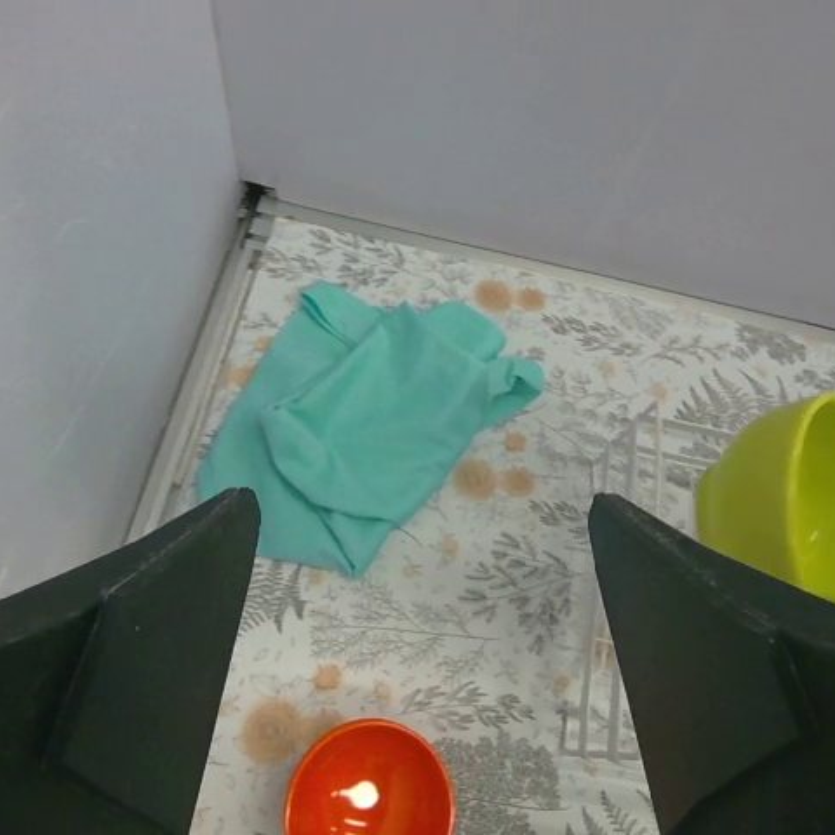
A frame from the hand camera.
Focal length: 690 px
Input: The yellow-green bowl near (792, 503), the orange bowl near (369, 778): which is nearer to the fingertips?
Output: The yellow-green bowl.
